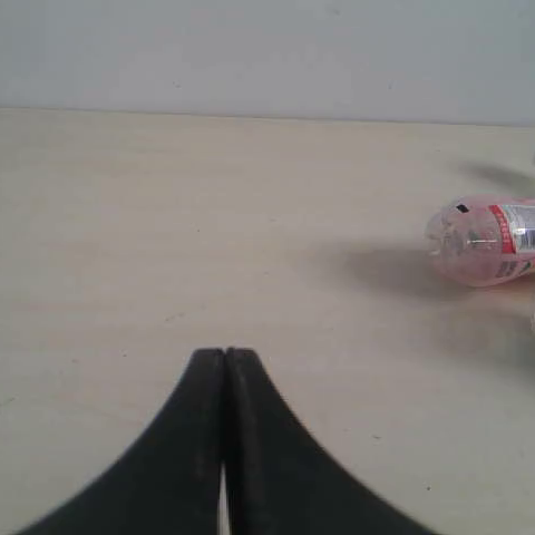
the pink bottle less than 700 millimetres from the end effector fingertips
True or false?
true
